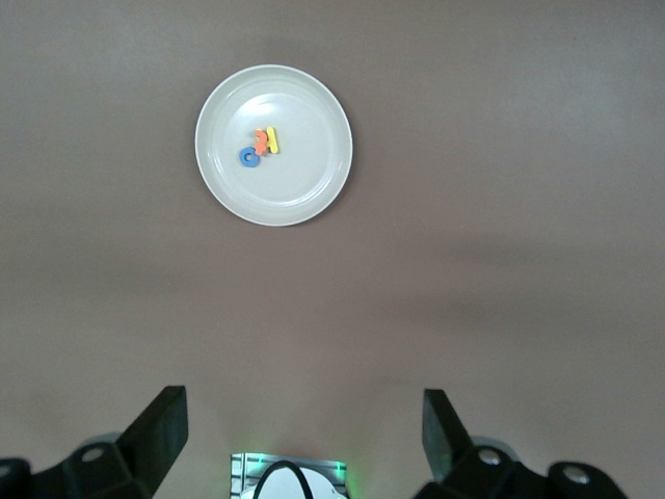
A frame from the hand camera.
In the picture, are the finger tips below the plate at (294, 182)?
Yep.
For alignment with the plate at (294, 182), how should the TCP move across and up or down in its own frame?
Left: 40mm; up: 107mm.
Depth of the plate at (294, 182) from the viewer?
539mm.
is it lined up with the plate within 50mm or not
Nope.
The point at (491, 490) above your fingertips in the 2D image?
Nope.
